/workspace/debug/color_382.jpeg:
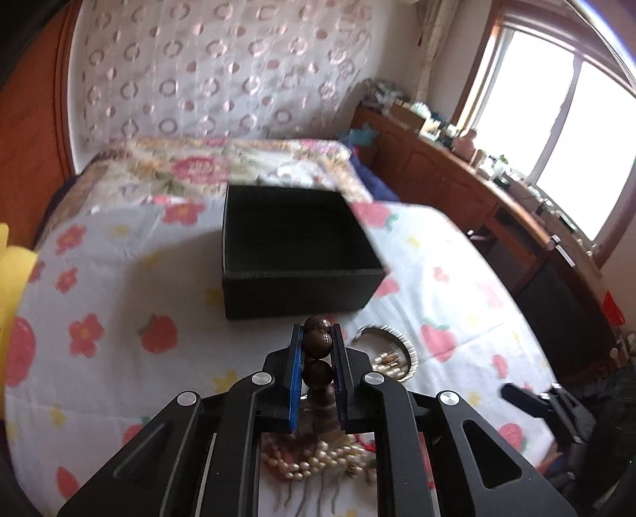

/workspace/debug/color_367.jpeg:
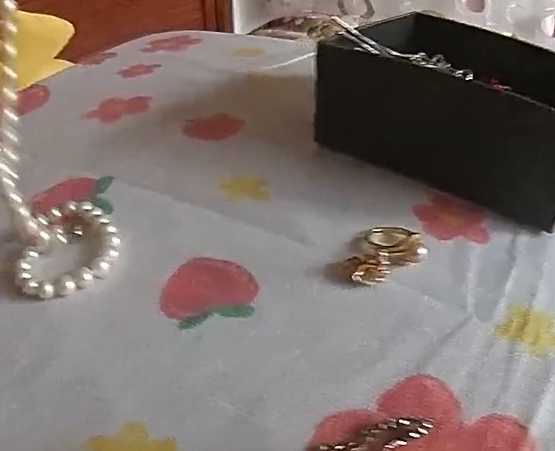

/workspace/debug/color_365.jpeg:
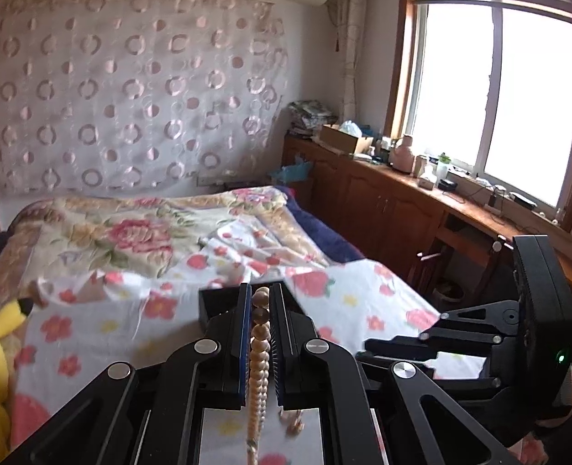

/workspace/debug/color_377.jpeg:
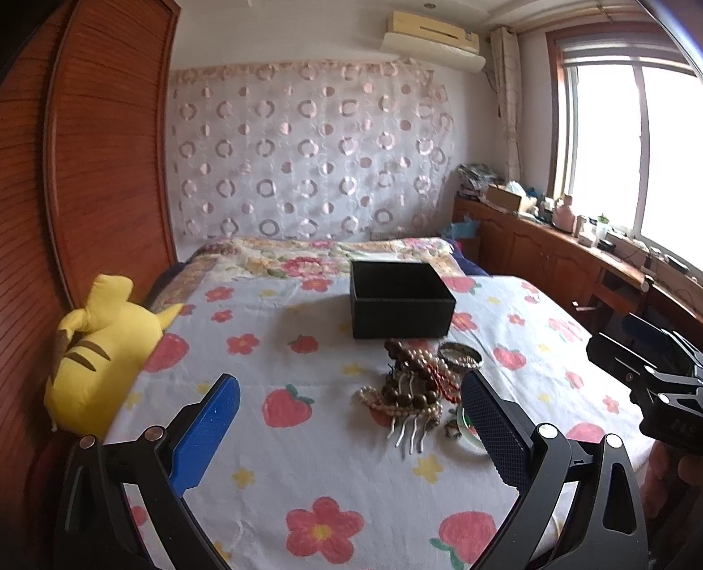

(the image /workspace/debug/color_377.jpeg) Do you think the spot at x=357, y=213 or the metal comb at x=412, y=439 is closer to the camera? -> The metal comb at x=412, y=439.
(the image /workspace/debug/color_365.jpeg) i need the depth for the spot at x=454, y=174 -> Around 153.6 cm.
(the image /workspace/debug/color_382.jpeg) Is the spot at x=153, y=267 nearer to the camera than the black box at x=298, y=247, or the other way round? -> The spot at x=153, y=267.
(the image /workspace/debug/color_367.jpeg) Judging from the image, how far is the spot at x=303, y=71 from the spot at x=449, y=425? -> Around 29.3 cm.
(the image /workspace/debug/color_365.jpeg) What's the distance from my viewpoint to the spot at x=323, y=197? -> Around 206.2 cm.
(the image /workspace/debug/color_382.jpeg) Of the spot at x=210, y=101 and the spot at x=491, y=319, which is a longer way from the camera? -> The spot at x=210, y=101.
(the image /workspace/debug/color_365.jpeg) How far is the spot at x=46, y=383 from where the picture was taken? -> Around 21.2 cm.
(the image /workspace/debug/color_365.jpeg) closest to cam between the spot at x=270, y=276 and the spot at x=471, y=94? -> The spot at x=270, y=276.
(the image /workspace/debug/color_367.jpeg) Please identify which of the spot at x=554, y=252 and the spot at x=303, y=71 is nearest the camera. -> The spot at x=554, y=252.
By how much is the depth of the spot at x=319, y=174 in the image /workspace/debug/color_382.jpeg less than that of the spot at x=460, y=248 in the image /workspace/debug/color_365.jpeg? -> 19.6 cm.
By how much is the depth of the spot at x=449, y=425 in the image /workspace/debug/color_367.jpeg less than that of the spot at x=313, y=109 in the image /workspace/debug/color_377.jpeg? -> 164.6 cm.
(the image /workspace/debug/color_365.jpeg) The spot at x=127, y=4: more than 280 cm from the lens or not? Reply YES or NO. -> NO.
